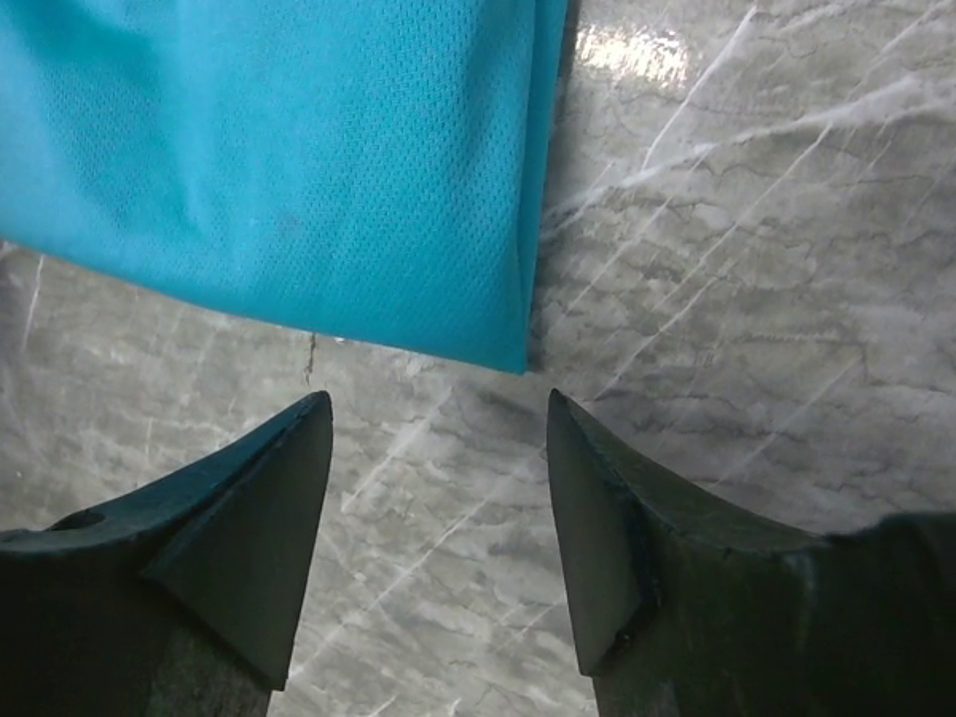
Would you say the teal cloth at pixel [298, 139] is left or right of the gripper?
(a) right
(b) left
b
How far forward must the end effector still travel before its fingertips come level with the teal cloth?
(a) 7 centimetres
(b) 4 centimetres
b
